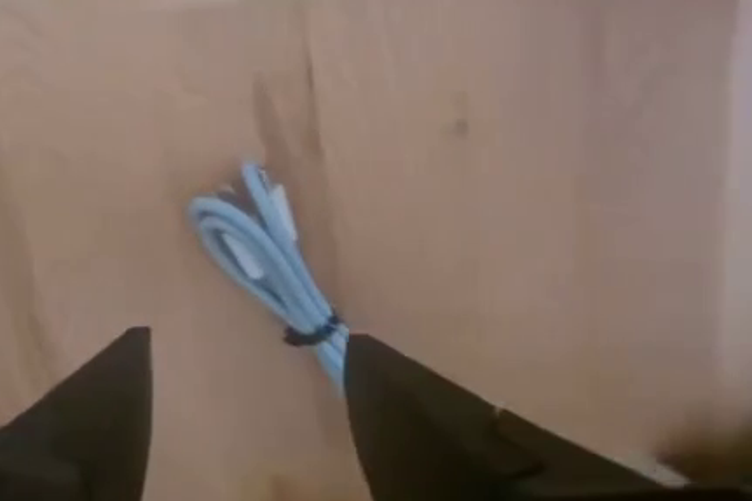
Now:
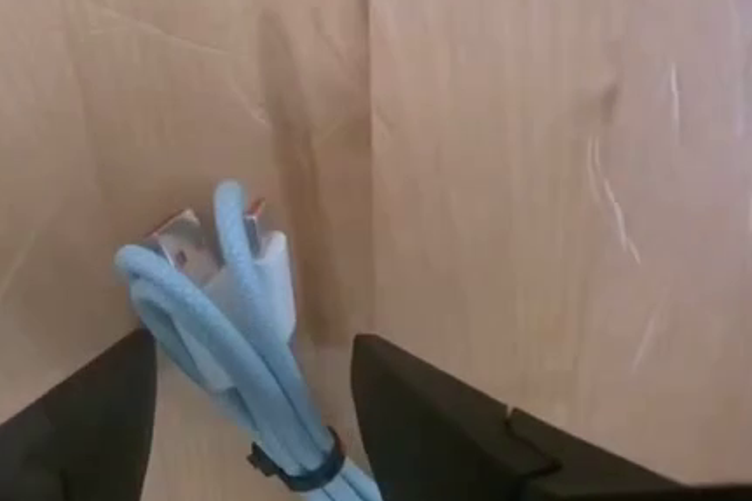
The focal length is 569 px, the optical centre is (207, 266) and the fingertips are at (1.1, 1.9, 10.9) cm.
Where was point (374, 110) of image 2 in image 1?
[321, 135]
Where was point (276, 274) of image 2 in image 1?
[281, 207]
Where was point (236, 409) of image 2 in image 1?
[267, 291]
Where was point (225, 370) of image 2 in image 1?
[259, 265]
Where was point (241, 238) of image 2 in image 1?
[258, 185]
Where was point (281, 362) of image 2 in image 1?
[292, 257]
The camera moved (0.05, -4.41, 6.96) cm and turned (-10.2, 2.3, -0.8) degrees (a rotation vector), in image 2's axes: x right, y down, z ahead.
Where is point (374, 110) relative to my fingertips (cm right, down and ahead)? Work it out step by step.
In image 1: (321, 135)
Lens distortion: small
With the camera's turn undone = (321, 135) rotated by (10.2, -2.3, 0.8) degrees = (306, 26)
Parallax in y = 26 - 110 = -84 px
Pixels from centre = 26 - 266 = -240 px
Depth = (focal length × move down - pixels from centre × move ahead) / parallax = (569 × (-4.41) - (-240) × 6.96) / (-84) = (-2509.29 - (-1670.4)) / (-84) = -838.89 / (-84) = 10.0 cm
Right of the camera = (x - centre x) × depth / focal length = (374 - 207) × 10.0 / 569 = 2.9 cm
Down from the camera = (y - centre y) × depth / focal length = (110 - 266) × 10.0 / 569 = -2.7 cm
Offset = (right, down, depth) - fingertips = (2.9, -2.7, 10.0) - (1.1, 1.9, 10.9) = (1.8, -4.6, -0.9) cm
Would closing now pinch that exact spot? no
